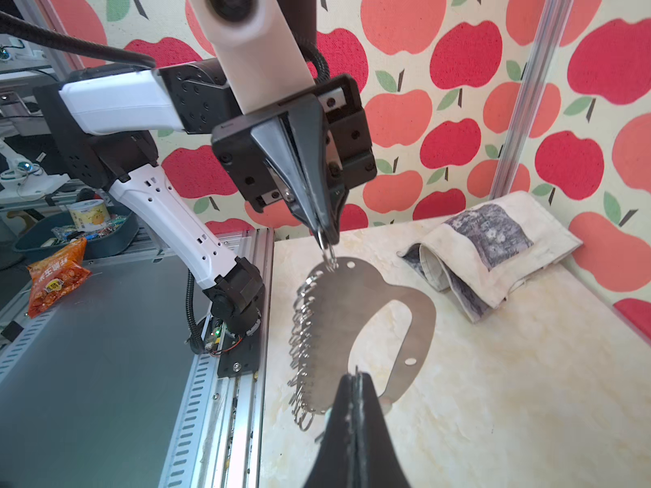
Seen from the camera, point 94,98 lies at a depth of 316 mm.
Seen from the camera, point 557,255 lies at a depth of 583 mm.
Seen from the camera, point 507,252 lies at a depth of 594 mm.
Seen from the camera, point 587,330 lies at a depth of 492 mm.
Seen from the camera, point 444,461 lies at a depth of 382 mm.
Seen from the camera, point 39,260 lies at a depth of 785 mm.
